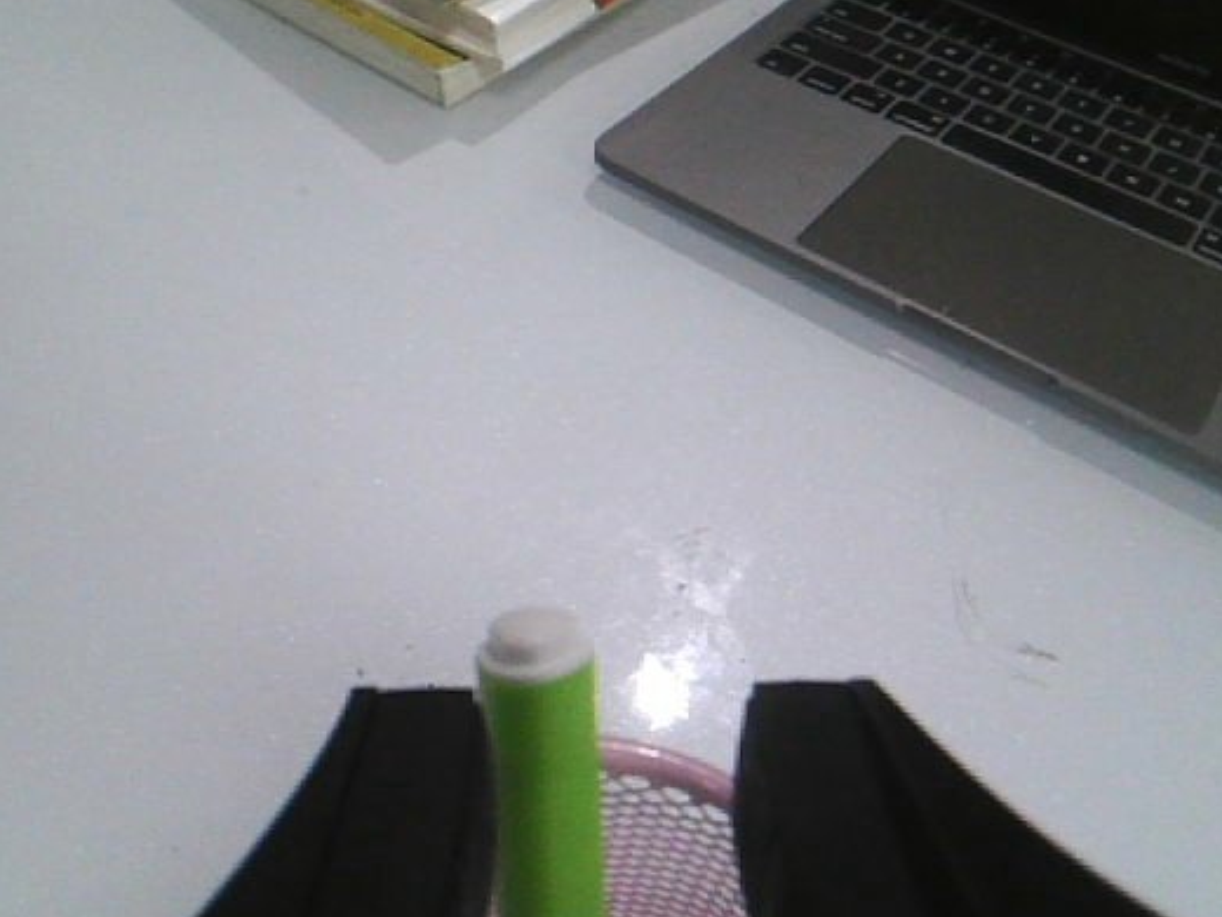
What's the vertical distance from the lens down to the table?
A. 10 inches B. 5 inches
A.
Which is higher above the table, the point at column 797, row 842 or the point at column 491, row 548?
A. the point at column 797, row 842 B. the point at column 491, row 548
A.
